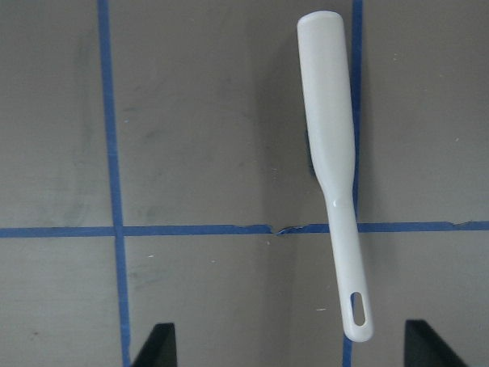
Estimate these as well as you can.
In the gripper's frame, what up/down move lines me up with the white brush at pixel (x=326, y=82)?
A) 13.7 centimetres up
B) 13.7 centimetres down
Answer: A) 13.7 centimetres up
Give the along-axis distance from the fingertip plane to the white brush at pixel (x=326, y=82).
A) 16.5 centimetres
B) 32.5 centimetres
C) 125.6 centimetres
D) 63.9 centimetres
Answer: A) 16.5 centimetres
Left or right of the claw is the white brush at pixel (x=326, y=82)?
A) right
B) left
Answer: A) right
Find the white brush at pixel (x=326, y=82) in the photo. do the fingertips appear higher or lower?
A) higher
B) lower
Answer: B) lower
